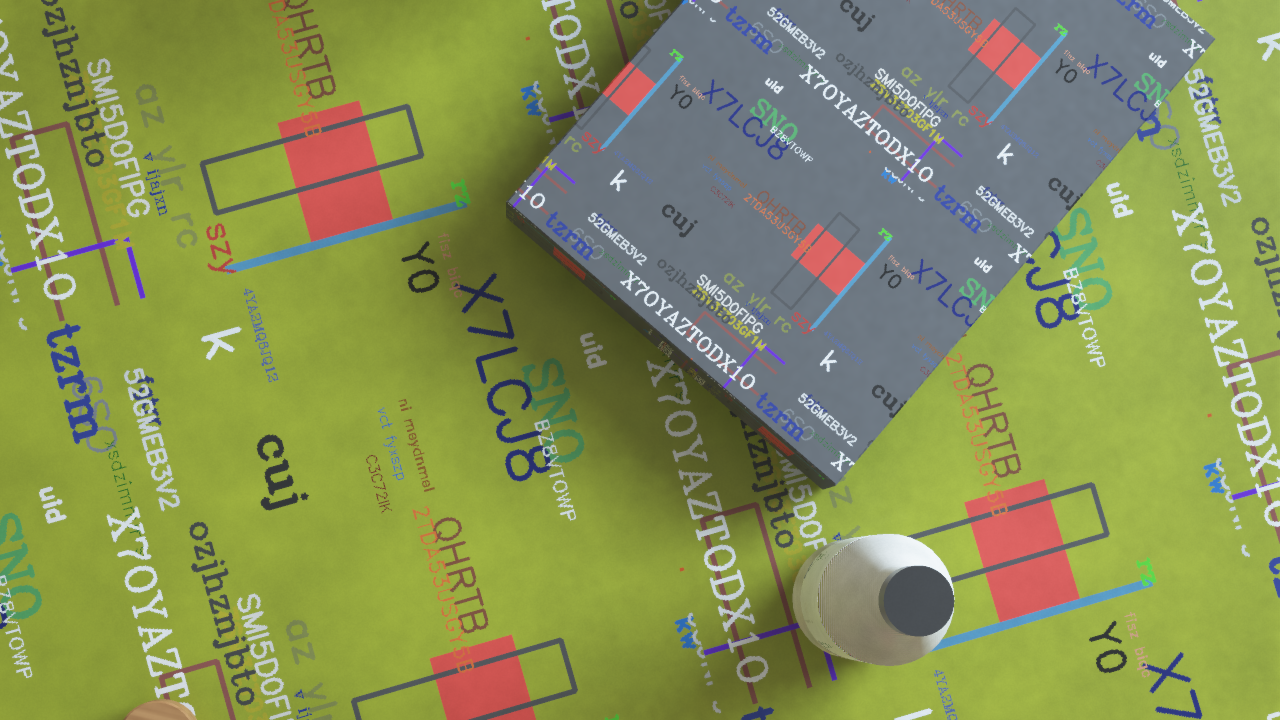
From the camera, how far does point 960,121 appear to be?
1381 millimetres

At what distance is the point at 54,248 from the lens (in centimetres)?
141.2

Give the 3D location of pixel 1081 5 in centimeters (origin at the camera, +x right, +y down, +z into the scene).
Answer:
(21.8, -17.5, 138.8)

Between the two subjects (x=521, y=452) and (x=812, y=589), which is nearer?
(x=812, y=589)

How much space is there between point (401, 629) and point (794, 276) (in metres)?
0.264

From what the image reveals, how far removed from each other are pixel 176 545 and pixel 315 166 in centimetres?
20.3

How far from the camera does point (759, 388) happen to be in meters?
1.366

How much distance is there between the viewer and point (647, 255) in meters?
1.368

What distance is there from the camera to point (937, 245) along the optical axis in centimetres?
137.5

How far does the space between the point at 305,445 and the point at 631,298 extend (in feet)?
0.605

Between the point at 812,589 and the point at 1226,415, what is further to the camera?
the point at 1226,415

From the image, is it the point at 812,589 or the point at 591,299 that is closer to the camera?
the point at 812,589

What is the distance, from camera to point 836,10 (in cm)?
138.2

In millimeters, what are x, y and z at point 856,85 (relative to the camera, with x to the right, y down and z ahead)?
(106, -135, 1380)

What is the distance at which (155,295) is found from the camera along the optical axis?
1.413 m

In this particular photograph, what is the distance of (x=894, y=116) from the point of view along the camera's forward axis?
138.0 centimetres

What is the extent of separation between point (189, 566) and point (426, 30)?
296 mm
